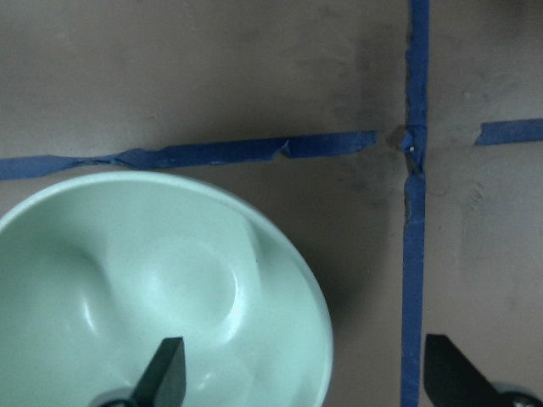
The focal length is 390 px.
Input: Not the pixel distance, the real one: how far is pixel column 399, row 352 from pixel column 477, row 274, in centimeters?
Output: 5.6 centimeters.
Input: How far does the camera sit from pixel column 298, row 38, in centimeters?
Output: 16.4 centimeters.
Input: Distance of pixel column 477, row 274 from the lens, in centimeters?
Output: 19.1 centimeters.
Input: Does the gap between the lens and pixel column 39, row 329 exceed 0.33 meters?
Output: No.
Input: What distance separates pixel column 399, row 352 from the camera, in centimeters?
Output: 20.3 centimeters.
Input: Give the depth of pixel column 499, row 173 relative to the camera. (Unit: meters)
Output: 0.178 meters.
